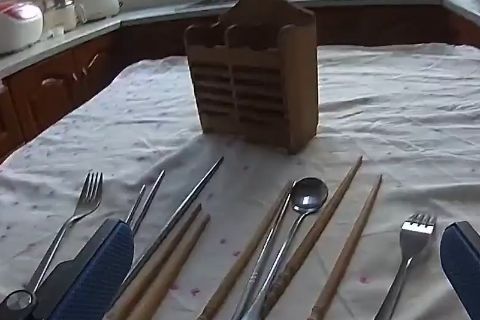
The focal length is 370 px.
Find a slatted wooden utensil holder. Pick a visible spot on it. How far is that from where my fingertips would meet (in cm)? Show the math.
Where the fingertips would meet: pixel (287, 216), depth ≈ 12.9 cm
Slatted wooden utensil holder: pixel (251, 97), depth ≈ 42.5 cm
Forward = object depth − fingertip depth = 42.5 − 12.9 = 29.6 cm
Right of the fingertips ≈ -3.9 cm
Down from the fingertips ≈ -5.6 cm
Distance = √(forward² + right² + down²) = √(29.6² + (-3.9)² + (-5.6)²) = 30.4 cm
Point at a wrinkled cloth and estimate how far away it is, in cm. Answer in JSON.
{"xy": [461, 140], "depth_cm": 40.5}
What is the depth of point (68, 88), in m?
1.22
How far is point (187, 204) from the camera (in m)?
0.34
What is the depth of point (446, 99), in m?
0.51
